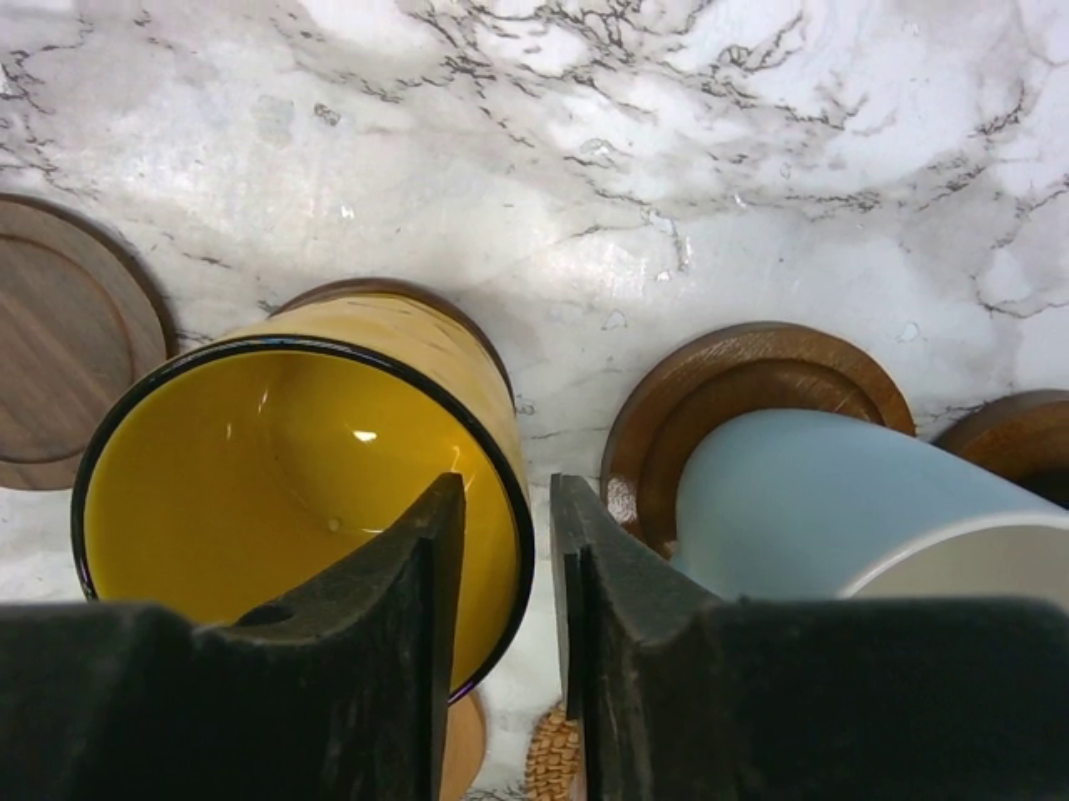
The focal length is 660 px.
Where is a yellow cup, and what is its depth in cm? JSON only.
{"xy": [258, 458], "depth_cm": 18.9}
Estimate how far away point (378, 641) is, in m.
0.066
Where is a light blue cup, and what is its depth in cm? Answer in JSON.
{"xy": [799, 504], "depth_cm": 14.4}
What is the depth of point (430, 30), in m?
0.186
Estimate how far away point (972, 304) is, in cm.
22.4
